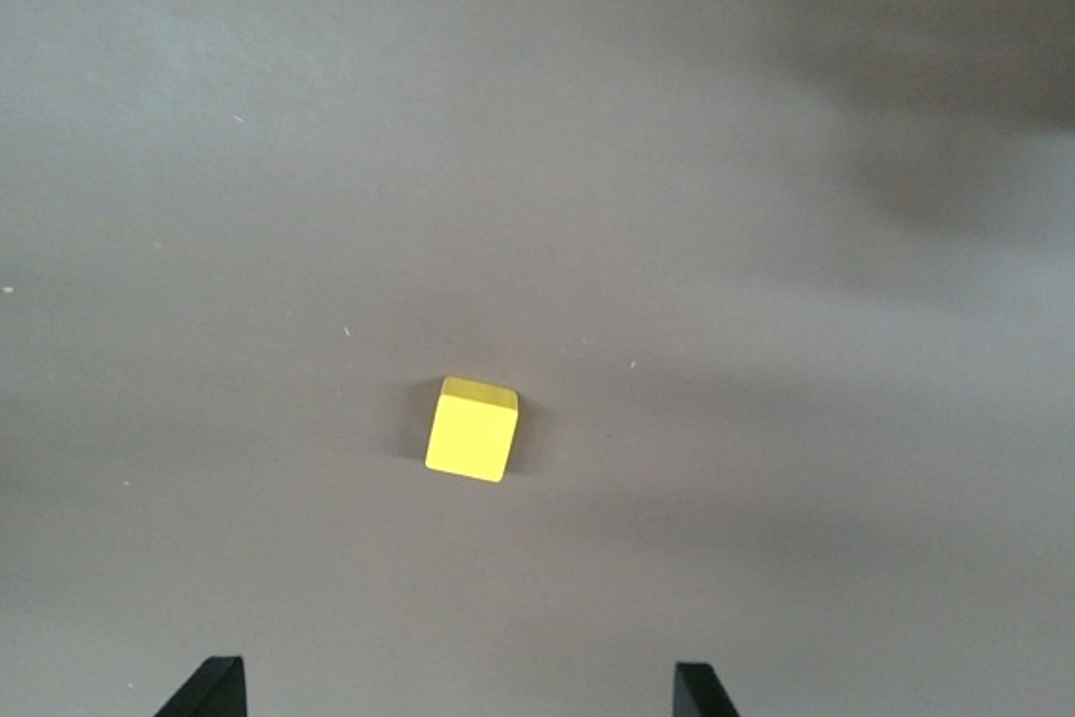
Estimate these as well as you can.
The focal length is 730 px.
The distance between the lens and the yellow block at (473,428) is 45.7 centimetres.
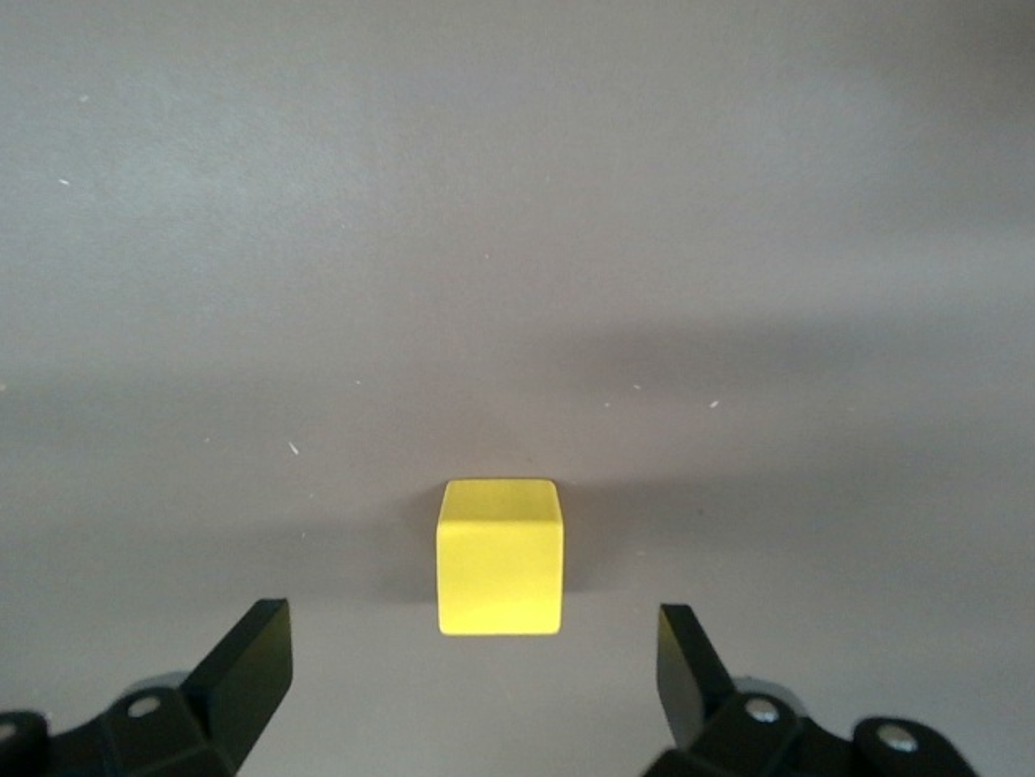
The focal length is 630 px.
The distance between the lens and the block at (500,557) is 24.9 centimetres.
